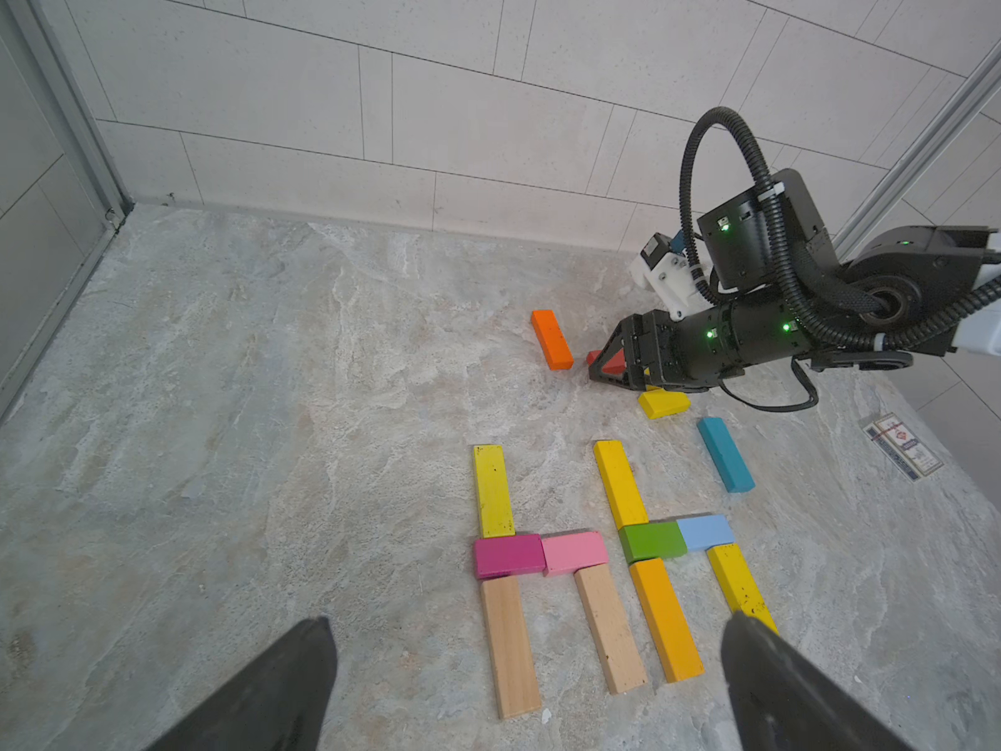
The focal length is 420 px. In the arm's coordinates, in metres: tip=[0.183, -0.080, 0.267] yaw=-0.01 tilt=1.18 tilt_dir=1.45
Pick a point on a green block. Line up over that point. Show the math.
Green block: pixel (650, 541)
Where the gripper would land: (437, 721)
Offset right in the image ≈ 0.180 m
Offset up in the image ≈ 0.130 m
Image right, in the arm's axes = (cos(yaw), sin(yaw)) = (cos(-0.01), sin(-0.01)) = (1.000, -0.010)
Image up, in the arm's axes = (-sin(yaw), cos(yaw)) = (0.010, 1.000)
Move = offset right * image right + offset up * image up = 0.180 * (1.000, -0.010) + 0.130 * (0.010, 1.000) = (0.181, 0.128) m
Target = tip + move = (0.183, -0.080) + (0.181, 0.128) = (0.364, 0.048) m
Distance to move = sqrt(0.181^2 + 0.128^2) = 0.222 m
Lined up before moving (within 0.02 m)? 0.222 >= 0.02, so no
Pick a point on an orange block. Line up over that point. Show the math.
Orange block: pixel (558, 355)
Where the gripper would land: (437, 721)
Offset right in the image ≈ 0.098 m
Offset up in the image ≈ 0.335 m
Image right, in the arm's axes = (cos(yaw), sin(yaw)) = (cos(-0.01), sin(-0.01)) = (1.000, -0.010)
Image up, in the arm's axes = (-sin(yaw), cos(yaw)) = (0.010, 1.000)
Move = offset right * image right + offset up * image up = 0.098 * (1.000, -0.010) + 0.335 * (0.010, 1.000) = (0.101, 0.334) m
Target = tip + move = (0.183, -0.080) + (0.101, 0.334) = (0.284, 0.254) m
Distance to move = sqrt(0.101^2 + 0.334^2) = 0.349 m
Lined up before moving (within 0.02 m)? 0.349 >= 0.02, so no
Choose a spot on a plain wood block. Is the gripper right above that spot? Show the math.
Plain wood block: pixel (620, 661)
Where the gripper would land: (437, 721)
Offset right in the image ≈ 0.136 m
Offset up in the image ≈ 0.036 m
Image right, in the arm's axes = (cos(yaw), sin(yaw)) = (cos(-0.01), sin(-0.01)) = (1.000, -0.010)
Image up, in the arm's axes = (-sin(yaw), cos(yaw)) = (0.010, 1.000)
Move = offset right * image right + offset up * image up = 0.136 * (1.000, -0.010) + 0.036 * (0.010, 1.000) = (0.136, 0.035) m
Target = tip + move = (0.183, -0.080) + (0.136, 0.035) = (0.319, -0.045) m
Distance to move = sqrt(0.136^2 + 0.035^2) = 0.140 m
Lined up (within 0.02 m)? 0.140 >= 0.02, so no
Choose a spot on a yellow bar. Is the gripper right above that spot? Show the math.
Yellow bar: pixel (487, 455)
Where the gripper would land: (437, 721)
Offset right in the image ≈ 0.020 m
Offset up in the image ≈ 0.193 m
Image right, in the arm's axes = (cos(yaw), sin(yaw)) = (cos(-0.01), sin(-0.01)) = (1.000, -0.010)
Image up, in the arm's axes = (-sin(yaw), cos(yaw)) = (0.010, 1.000)
Move = offset right * image right + offset up * image up = 0.020 * (1.000, -0.010) + 0.193 * (0.010, 1.000) = (0.022, 0.193) m
Target = tip + move = (0.183, -0.080) + (0.022, 0.193) = (0.205, 0.113) m
Distance to move = sqrt(0.022^2 + 0.193^2) = 0.194 m
Lined up (within 0.02 m)? 0.194 >= 0.02, so no
